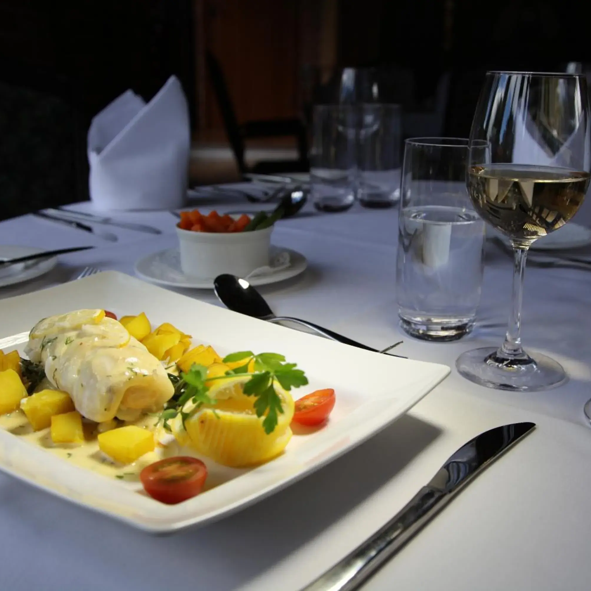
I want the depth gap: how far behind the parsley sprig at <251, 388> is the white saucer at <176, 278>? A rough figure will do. 0.28 m
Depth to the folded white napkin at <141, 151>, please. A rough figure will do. 0.97 m
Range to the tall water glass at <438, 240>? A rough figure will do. 0.62 m
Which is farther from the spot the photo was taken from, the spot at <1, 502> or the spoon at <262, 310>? the spoon at <262, 310>
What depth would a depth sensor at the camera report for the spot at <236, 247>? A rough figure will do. 0.70 m
